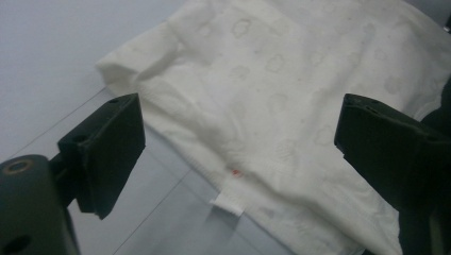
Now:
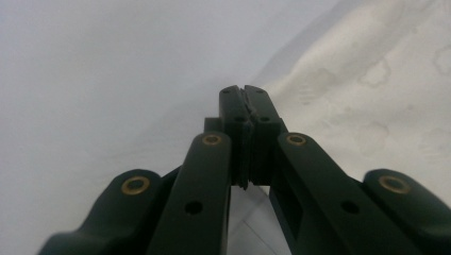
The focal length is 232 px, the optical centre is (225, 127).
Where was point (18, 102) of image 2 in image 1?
out of view
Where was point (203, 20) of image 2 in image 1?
out of view
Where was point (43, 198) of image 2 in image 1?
out of view
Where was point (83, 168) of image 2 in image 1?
out of view
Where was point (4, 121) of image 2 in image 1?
out of view
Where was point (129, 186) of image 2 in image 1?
on the gripper
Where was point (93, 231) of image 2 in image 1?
on the gripper
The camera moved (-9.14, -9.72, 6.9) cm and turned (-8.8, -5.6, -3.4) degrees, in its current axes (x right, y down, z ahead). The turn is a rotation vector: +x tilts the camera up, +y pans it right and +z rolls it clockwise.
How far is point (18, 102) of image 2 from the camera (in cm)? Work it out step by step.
Match in image 1: out of view, so can't triangulate
Estimated depth ≈ 11.3 cm
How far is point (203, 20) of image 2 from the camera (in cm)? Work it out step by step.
Match in image 1: out of view, so can't triangulate
Estimated depth ≈ 12.8 cm
